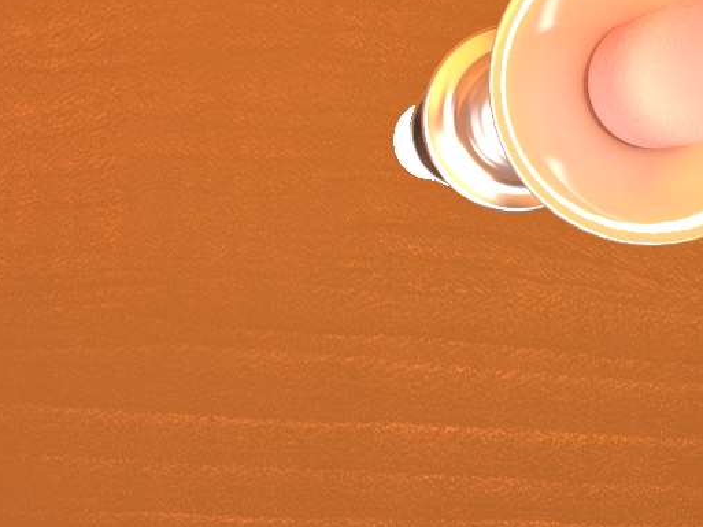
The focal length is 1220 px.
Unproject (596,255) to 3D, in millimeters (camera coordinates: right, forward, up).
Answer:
(57, 282, 2)

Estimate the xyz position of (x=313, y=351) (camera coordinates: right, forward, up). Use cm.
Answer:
(-1, 29, -2)

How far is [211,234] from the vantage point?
283 mm

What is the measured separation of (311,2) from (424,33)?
0.03m

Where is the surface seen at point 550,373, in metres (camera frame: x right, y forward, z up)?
(0.05, 0.29, -0.03)

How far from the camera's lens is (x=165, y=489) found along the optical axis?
29 centimetres

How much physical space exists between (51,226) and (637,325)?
0.45 ft

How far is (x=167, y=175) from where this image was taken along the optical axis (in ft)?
0.93

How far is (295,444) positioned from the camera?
0.29 m

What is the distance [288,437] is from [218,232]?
0.17 ft

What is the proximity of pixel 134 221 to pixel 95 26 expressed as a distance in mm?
46

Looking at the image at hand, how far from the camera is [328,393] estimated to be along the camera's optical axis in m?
0.29

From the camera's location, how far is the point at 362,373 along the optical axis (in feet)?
0.93

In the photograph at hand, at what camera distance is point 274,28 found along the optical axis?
0.28 meters

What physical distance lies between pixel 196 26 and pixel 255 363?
0.26ft

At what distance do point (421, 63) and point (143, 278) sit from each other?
0.08m

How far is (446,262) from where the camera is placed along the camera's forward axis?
282 millimetres

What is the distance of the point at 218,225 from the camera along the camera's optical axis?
0.93 feet
